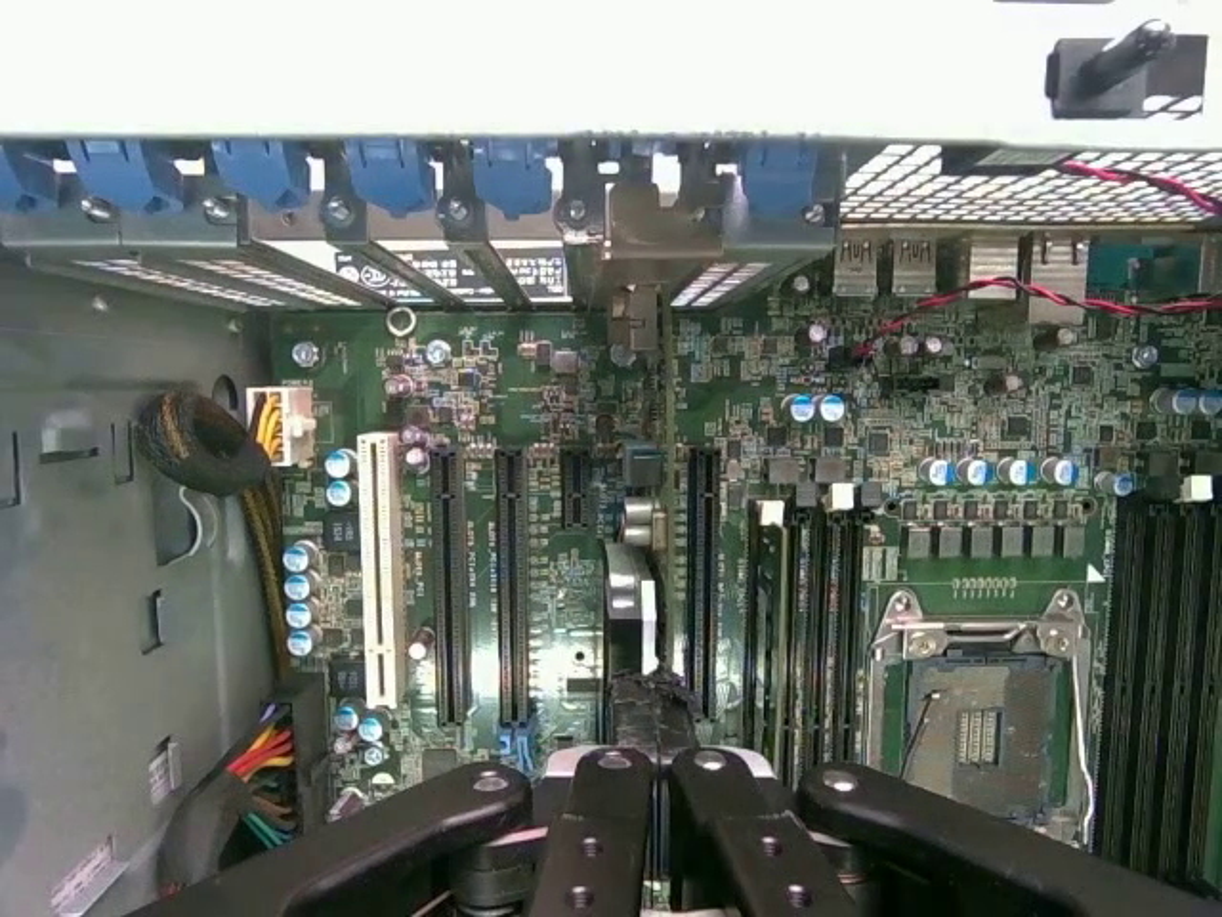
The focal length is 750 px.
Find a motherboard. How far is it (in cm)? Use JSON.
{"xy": [854, 549], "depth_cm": 24.3}
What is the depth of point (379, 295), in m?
0.206
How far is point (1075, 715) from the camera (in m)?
0.253
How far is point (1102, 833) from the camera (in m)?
0.257
